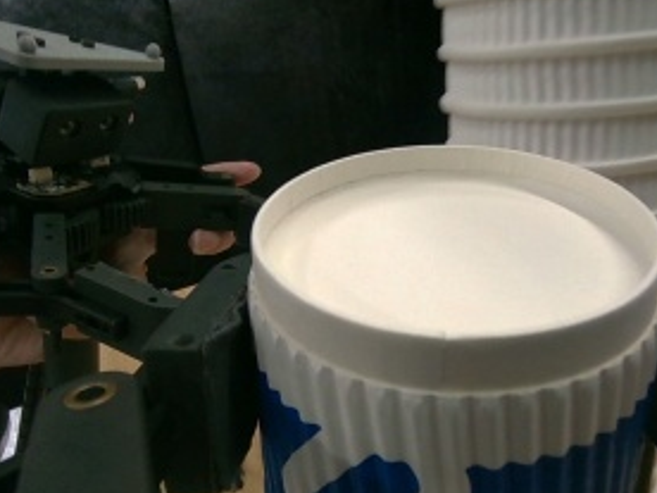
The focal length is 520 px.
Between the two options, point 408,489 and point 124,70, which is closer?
point 408,489

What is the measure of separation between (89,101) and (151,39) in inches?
42.02

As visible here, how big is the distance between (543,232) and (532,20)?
7.0 centimetres

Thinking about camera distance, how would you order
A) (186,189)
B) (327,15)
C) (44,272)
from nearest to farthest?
(44,272)
(186,189)
(327,15)

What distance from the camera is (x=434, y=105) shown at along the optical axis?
1454 mm

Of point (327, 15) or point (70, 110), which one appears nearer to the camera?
point (70, 110)

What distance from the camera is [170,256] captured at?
261mm

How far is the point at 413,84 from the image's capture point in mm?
1408

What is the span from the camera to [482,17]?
0.132m

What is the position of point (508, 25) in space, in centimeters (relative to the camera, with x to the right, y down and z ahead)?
(4.5, -5.6, 12.7)

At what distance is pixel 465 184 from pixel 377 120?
1.351 meters

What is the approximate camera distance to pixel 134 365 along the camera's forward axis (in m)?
0.443

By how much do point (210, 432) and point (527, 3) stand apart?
117mm

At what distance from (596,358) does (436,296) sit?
0.021m

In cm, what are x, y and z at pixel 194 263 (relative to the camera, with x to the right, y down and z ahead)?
(-6.5, 0.8, 26.5)

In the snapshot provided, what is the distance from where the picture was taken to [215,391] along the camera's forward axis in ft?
0.234

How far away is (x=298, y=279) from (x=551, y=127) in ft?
0.290

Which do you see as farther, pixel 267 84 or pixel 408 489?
pixel 267 84

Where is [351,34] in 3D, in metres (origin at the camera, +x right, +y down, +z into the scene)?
(0.060, -0.528, 1.298)

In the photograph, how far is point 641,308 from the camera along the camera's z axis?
61 millimetres

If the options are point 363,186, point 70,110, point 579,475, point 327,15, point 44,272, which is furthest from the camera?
point 327,15

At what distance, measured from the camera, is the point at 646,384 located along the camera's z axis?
0.065 metres

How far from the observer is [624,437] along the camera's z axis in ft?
0.211
